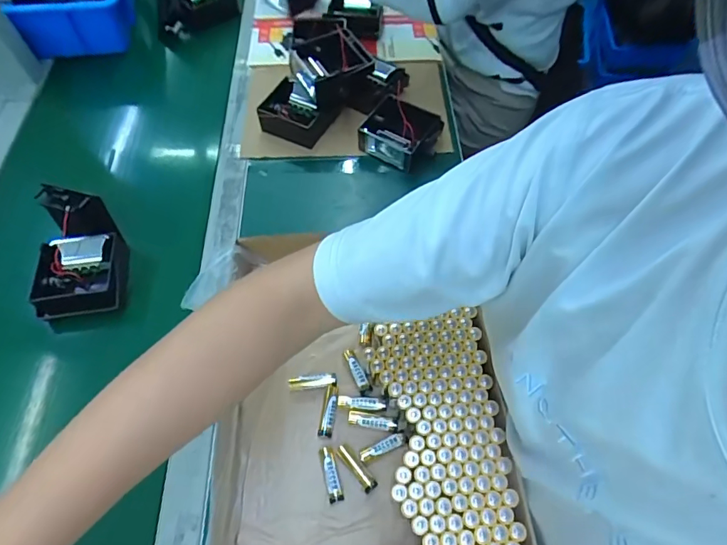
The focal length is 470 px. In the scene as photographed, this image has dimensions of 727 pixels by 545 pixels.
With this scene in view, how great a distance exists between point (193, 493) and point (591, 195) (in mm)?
416

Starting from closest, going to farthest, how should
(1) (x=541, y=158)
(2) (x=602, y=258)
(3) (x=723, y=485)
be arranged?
(3) (x=723, y=485)
(2) (x=602, y=258)
(1) (x=541, y=158)

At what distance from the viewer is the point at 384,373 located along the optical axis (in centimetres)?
44.6

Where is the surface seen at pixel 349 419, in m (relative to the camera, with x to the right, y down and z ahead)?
(-0.014, 0.145, 0.460)

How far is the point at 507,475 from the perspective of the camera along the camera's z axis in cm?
39.9

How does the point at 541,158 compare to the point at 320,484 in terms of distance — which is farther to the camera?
the point at 320,484

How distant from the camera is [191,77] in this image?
91.6cm

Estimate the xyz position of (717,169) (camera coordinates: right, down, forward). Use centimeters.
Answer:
(16.5, -4.8, 21.7)

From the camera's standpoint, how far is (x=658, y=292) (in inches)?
8.60

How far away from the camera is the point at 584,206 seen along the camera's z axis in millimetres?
248

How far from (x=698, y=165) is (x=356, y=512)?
37.5 cm

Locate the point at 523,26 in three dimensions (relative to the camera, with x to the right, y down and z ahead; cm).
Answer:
(30.7, -47.1, 89.3)

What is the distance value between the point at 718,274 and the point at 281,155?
555mm

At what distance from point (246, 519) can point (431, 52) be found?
2.483 feet

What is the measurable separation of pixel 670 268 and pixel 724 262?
0.02 meters

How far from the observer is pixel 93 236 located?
1.803 feet

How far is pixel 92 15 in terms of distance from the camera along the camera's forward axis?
28.42 inches

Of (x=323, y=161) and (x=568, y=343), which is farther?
(x=323, y=161)

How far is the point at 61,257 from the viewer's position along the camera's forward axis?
0.55 m

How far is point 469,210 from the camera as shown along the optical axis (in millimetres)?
290

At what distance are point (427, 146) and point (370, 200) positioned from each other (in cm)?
11.5

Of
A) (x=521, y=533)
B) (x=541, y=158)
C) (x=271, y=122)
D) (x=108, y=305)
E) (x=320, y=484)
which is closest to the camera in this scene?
(x=541, y=158)

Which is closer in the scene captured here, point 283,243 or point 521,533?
point 521,533
